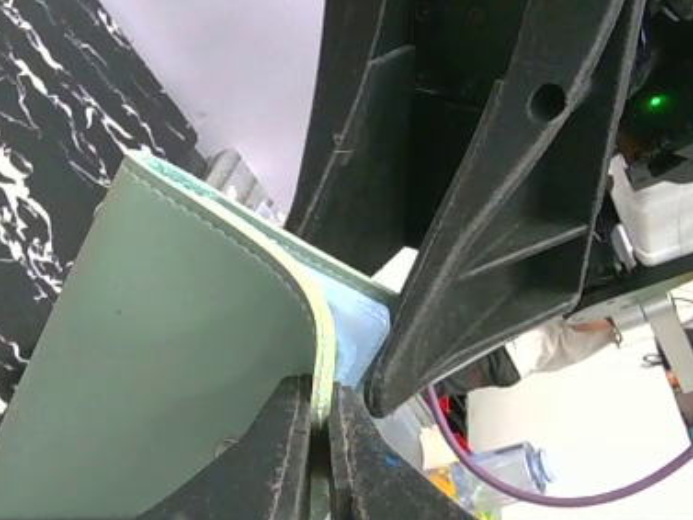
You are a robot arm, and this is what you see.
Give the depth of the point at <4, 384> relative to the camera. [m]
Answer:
0.393 m.
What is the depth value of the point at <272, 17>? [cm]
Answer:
It's 65.5 cm away.
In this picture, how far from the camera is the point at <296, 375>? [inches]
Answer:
It's 5.4 in away.
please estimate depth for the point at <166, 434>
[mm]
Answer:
149 mm from the camera.
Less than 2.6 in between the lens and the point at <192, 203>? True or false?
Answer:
false
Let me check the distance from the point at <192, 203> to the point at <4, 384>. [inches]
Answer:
About 12.0 in.
